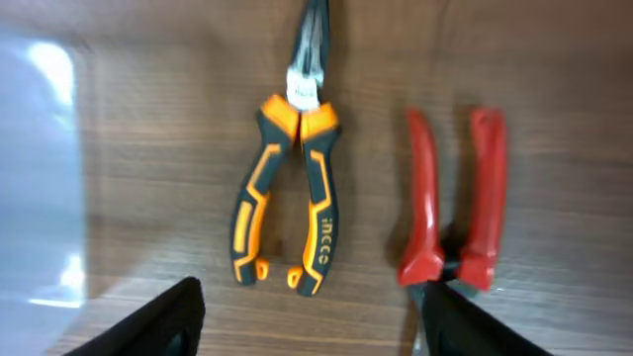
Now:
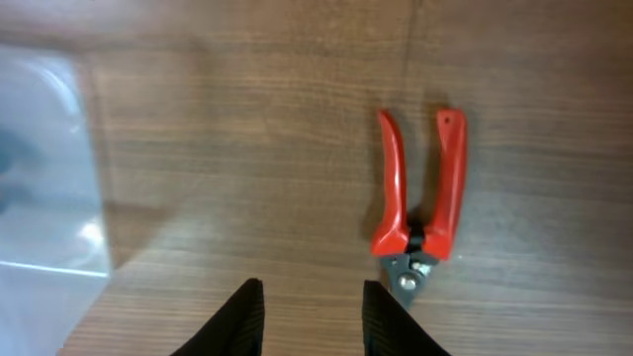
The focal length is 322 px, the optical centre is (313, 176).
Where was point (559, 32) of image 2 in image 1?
[595, 31]
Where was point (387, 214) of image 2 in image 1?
[416, 233]
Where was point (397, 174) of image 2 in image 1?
[428, 184]
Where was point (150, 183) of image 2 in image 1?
[145, 196]
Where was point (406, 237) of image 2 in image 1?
[440, 262]
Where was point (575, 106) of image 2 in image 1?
[618, 110]
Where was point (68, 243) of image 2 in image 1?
[38, 270]
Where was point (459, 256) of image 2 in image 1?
[499, 288]
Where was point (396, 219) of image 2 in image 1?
[427, 239]
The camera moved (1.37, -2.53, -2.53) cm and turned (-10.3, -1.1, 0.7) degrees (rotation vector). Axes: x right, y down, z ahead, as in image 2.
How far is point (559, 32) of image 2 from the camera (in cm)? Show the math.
In image 1: (595, 31)
Lens distortion: small
Without the rotation = (595, 31) rotated by (10.3, 1.1, -0.7) degrees = (636, -53)
Shift in y = -53 − 32 = -85 px
Pixels from centre = -53 − 176 = -229 px
Depth = (focal length × move down − pixels from centre × move ahead) ÷ shift = (322 × (-2.53) − (-229) × (-2.53)) ÷ (-85) = (-814.66 − 579.37) ÷ (-85) = -1394.03 ÷ (-85) = 16.4 cm
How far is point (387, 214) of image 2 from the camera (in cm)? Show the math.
In image 1: (416, 233)
Lens distortion: small
Without the rotation = (416, 233) rotated by (10.3, 1.1, -0.7) degrees = (422, 173)
Shift in y = 173 − 214 = -41 px
Pixels from centre = 173 − 176 = -3 px
Depth = (focal length × move down − pixels from centre × move ahead) ÷ shift = (322 × (-2.53) − (-3) × (-2.53)) ÷ (-41) = (-814.66 − 7.59) ÷ (-41) = -822.25 ÷ (-41) = 20.1 cm
